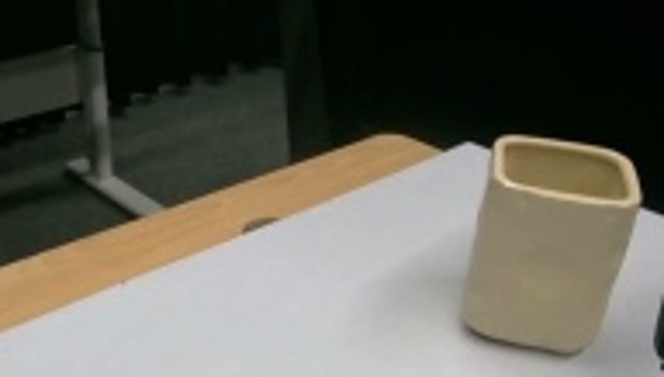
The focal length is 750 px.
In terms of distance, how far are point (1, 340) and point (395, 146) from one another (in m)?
0.47

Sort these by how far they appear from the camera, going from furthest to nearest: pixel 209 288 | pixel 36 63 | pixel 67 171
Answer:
pixel 67 171
pixel 36 63
pixel 209 288

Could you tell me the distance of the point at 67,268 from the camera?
541mm

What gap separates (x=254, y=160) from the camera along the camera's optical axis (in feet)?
7.43

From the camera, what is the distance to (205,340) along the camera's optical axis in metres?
0.45

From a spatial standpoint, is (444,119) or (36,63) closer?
(444,119)

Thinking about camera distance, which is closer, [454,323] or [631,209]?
[631,209]

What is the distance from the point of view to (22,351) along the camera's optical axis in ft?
1.41

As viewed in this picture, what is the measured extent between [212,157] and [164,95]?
0.61 m

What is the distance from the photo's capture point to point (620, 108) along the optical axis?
116.9cm

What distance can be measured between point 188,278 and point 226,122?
204.4 centimetres

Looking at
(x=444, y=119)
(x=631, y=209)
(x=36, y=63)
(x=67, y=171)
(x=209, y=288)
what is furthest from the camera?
(x=67, y=171)

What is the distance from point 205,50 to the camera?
2.79 meters

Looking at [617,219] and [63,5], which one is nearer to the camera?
[617,219]

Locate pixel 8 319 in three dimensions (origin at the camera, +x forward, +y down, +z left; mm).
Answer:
(477, 88, 217)

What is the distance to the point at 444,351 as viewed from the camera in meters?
0.46

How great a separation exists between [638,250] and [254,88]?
7.774 ft

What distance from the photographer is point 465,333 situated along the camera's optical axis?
482mm

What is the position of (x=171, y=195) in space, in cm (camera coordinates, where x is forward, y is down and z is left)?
(202.1, 2.0, 44.2)

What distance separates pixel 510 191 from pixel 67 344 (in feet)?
0.90

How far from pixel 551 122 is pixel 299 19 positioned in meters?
0.65

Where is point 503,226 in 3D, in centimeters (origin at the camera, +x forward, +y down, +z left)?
(43.6, 2.2, -9.6)

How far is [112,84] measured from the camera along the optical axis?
250.7 centimetres
